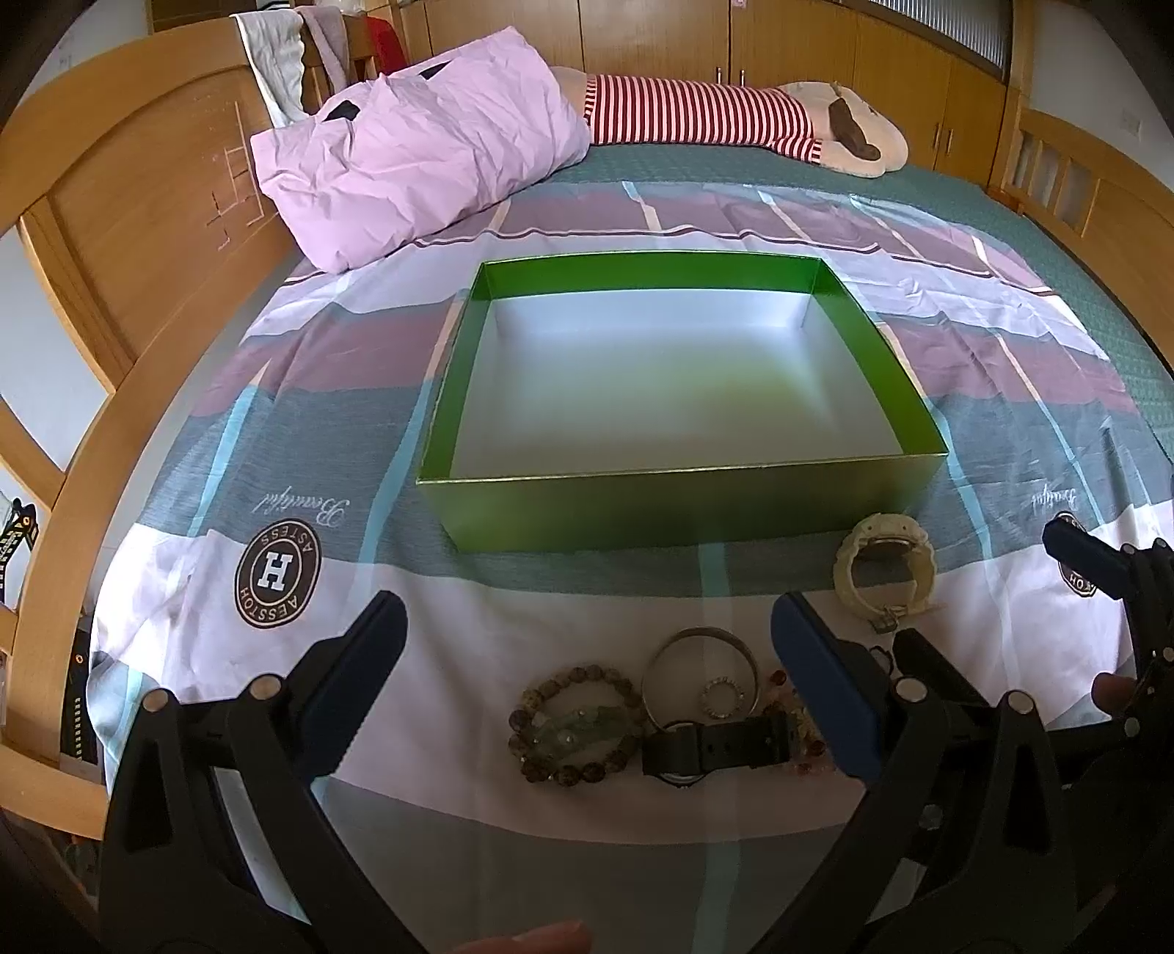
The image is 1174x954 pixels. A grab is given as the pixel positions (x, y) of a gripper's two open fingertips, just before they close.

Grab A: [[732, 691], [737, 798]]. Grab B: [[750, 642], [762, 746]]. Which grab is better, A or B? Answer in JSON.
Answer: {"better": "A", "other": "finger_hits_object"}

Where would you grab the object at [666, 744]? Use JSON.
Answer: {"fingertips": [[734, 699], [736, 790]]}

